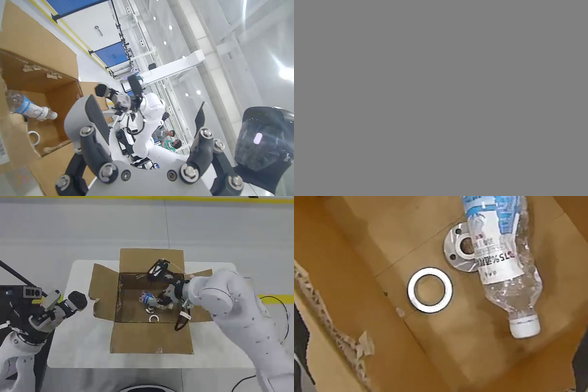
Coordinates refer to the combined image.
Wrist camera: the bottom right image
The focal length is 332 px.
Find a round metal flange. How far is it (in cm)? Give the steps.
Location: (458, 247)
Edge pixels: (453, 226), (463, 272)
Size in the image = sqrt((463 - 453)**2 + (272 - 226)**2) = 47 px
Actual size ~ 5.3 cm
Distance from the camera = focal length * actual size / size in the image = 332 * 5.3 / 47 = 37.4 cm
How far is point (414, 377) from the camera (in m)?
0.306
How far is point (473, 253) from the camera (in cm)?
36.4
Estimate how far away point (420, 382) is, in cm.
31.0
